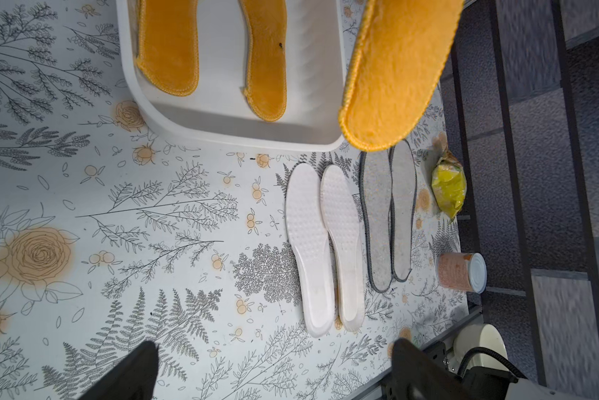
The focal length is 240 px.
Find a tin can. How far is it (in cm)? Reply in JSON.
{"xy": [461, 272], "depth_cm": 47.5}
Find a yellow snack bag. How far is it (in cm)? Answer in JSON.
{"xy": [448, 190], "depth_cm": 49.5}
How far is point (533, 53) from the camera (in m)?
0.51
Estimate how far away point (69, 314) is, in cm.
20.8
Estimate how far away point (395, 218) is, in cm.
44.6
